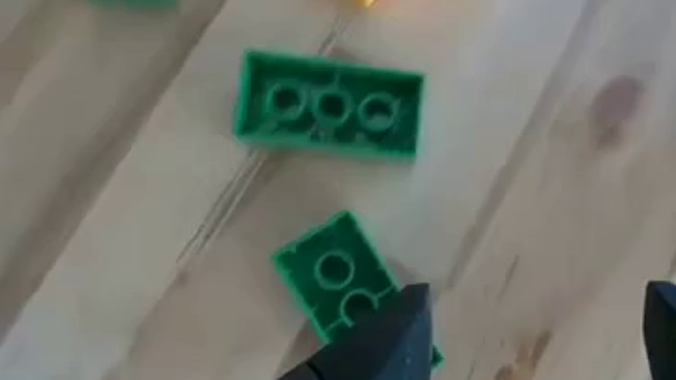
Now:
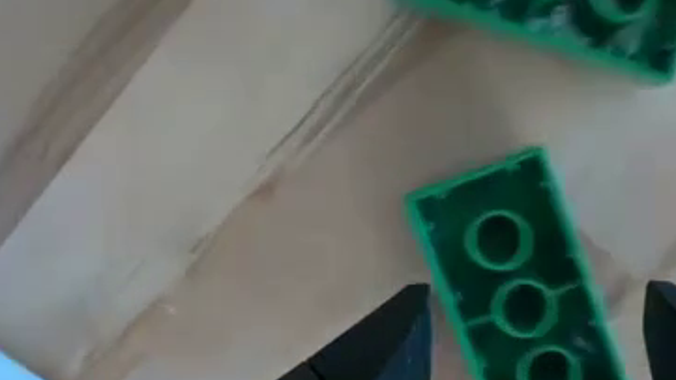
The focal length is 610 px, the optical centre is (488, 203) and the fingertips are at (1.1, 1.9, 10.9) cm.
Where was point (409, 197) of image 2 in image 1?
[273, 255]
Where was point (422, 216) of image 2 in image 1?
[283, 265]
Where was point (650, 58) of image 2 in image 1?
[403, 145]
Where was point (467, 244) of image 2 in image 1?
[316, 277]
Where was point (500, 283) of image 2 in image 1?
[342, 297]
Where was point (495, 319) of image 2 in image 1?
[343, 319]
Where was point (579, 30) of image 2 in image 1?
[359, 139]
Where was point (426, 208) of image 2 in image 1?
[285, 260]
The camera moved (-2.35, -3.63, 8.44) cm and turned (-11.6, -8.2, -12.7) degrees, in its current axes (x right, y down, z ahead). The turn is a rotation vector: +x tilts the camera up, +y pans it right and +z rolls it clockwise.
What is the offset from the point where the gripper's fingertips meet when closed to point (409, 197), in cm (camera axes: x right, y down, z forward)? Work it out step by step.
Match in image 1: (273, 255)
Lens distortion: small
Without the rotation = (273, 255) rotated by (11.6, 8.2, 12.7) degrees = (373, 94)
Disparity in y = 94 - 197 = -103 px
Pixels from centre = 94 - 203 = -109 px
Depth = (focal length × move down - pixels from centre × move ahead) / disparity = (610 × (-3.63) - (-109) × 8.44) / (-103) = (-2214.3 - (-919.96)) / (-103) = -1294.34 / (-103) = 12.6 cm
Right of the camera = (x - centre x) × depth / focal length = (409 - 488) × 12.6 / 610 = -1.6 cm
Down from the camera = (y - centre y) × depth / focal length = (197 - 203) × 12.6 / 610 = -0.1 cm
Offset = (right, down, depth) - fingertips = (-1.6, -0.1, 12.6) - (1.1, 1.9, 10.9) = (-2.7, -2.0, 1.7) cm
Would closing now pinch that exact spot? no
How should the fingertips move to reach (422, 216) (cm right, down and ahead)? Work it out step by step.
Match in image 1: (283, 265)
Lens distortion: small
Without the rotation = (283, 265) rotated by (11.6, 8.2, 12.7) degrees = (380, 106)
Disparity in y = 106 - 216 = -110 px
Pixels from centre = 106 - 203 = -97 px
Depth = (focal length × move down - pixels from centre × move ahead) / disparity = (610 × (-3.63) - (-97) × 8.44) / (-110) = (-2214.3 - (-818.68)) / (-110) = -1395.62 / (-110) = 12.7 cm
Right of the camera = (x - centre x) × depth / focal length = (422 - 488) × 12.7 / 610 = -1.4 cm
Down from the camera = (y - centre y) × depth / focal length = (216 - 203) × 12.7 / 610 = 0.3 cm
Offset = (right, down, depth) - fingertips = (-1.4, 0.3, 12.7) - (1.1, 1.9, 10.9) = (-2.5, -1.6, 1.8) cm
Would closing now pinch that exact spot? no
